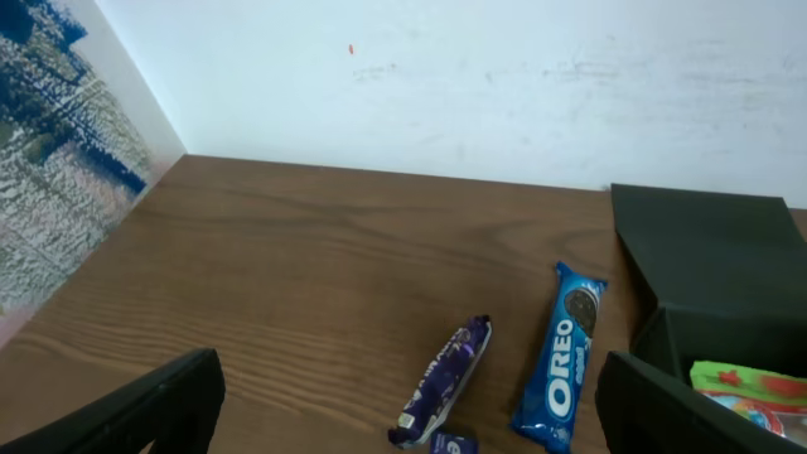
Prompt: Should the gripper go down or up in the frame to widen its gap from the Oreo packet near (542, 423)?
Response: up

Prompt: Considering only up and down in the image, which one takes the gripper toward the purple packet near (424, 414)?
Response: down

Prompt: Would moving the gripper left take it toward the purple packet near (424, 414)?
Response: no

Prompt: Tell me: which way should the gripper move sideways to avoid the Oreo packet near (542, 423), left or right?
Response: left

